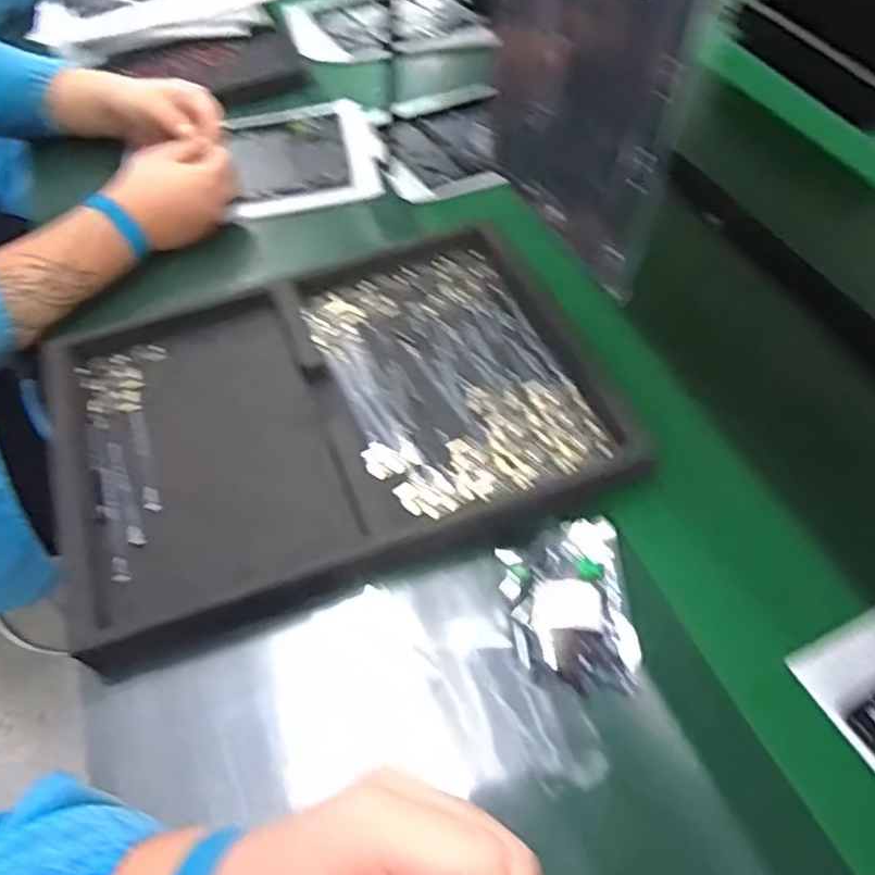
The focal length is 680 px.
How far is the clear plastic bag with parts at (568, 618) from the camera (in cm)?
46.8
